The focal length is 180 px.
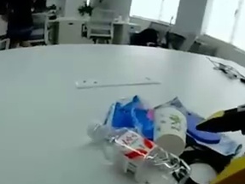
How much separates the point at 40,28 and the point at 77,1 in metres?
3.005

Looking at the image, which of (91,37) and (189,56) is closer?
(189,56)

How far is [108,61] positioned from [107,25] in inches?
108.23

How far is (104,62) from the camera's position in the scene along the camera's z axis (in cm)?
75.1

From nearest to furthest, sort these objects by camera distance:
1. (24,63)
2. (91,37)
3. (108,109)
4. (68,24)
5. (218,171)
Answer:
(218,171)
(108,109)
(24,63)
(68,24)
(91,37)

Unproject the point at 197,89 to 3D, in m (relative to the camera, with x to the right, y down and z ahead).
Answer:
(0.288, -0.017, 0.656)

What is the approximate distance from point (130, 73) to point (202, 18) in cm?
262.6

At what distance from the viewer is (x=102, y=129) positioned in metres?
0.303

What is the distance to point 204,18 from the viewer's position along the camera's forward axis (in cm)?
261.3

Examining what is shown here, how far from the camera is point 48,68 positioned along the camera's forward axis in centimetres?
61.4

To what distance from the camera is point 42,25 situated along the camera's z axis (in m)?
2.656

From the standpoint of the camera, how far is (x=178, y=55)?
122.6 centimetres

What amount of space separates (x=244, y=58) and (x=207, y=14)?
0.989 m

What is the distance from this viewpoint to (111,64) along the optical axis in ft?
2.426

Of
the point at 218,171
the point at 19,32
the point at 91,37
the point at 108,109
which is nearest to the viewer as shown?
the point at 218,171

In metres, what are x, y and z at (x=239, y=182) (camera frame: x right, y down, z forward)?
(0.103, 0.073, 0.119)

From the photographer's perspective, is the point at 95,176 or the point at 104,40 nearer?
the point at 95,176

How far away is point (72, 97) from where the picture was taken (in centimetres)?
45.0

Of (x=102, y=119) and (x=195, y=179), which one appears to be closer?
(x=195, y=179)

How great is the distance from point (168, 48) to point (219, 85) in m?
2.204

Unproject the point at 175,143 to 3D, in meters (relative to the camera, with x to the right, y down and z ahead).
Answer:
(0.086, 0.081, 0.276)

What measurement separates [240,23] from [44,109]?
2.768 metres

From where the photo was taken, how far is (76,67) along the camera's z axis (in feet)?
2.144
